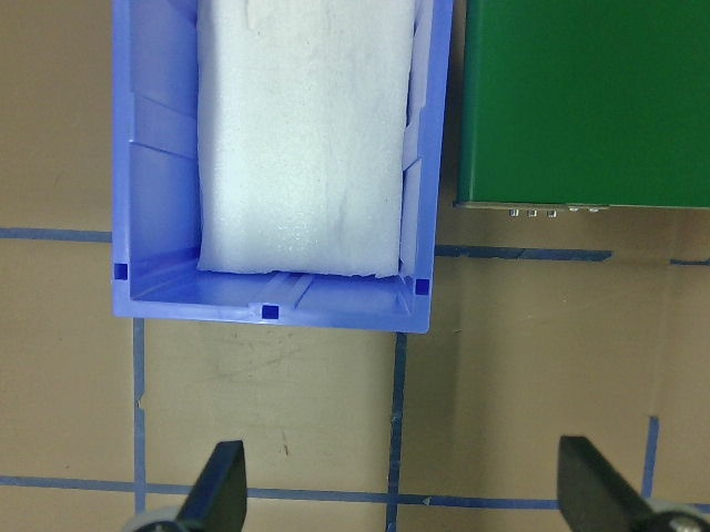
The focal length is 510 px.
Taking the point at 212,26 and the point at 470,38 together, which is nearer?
the point at 470,38

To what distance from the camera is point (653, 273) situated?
46.2 cm

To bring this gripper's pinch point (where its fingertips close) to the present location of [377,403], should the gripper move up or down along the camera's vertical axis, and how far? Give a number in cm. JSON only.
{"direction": "down", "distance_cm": 6.9}

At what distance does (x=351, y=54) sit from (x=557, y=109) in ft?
0.534

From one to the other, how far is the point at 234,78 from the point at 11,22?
21.0 centimetres

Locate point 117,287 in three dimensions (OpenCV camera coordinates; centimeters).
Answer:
(-15.2, 1.2, 32.5)

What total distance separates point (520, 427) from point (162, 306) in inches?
13.32

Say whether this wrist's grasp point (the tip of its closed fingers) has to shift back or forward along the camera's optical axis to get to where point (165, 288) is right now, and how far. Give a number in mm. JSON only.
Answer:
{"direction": "forward", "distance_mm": 203}

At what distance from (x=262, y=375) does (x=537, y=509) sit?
290mm

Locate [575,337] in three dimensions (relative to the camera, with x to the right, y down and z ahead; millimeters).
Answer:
(198, 63, 469)

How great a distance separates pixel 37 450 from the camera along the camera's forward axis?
48.5 cm

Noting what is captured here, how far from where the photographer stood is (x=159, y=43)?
0.348 metres

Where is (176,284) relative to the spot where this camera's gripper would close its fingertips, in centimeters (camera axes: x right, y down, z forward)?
(-14.7, -4.5, 22.1)

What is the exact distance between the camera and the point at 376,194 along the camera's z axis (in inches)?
16.53

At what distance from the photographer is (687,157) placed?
377 mm

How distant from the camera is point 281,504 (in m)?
0.489

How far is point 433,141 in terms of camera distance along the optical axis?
312 mm

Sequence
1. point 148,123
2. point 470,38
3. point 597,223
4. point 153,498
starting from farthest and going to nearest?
1. point 153,498
2. point 597,223
3. point 470,38
4. point 148,123

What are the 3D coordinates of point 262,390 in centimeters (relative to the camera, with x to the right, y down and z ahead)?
(-8.8, 11.4, 47.6)

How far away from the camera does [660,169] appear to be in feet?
1.238

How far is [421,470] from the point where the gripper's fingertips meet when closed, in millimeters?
353

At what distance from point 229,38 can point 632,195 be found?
331 mm

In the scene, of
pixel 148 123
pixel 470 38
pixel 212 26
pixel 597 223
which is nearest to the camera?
pixel 148 123

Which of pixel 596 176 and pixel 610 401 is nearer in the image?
pixel 596 176

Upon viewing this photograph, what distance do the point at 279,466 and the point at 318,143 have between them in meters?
0.299

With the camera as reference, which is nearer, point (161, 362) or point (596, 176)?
point (596, 176)

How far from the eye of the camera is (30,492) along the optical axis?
0.490 meters
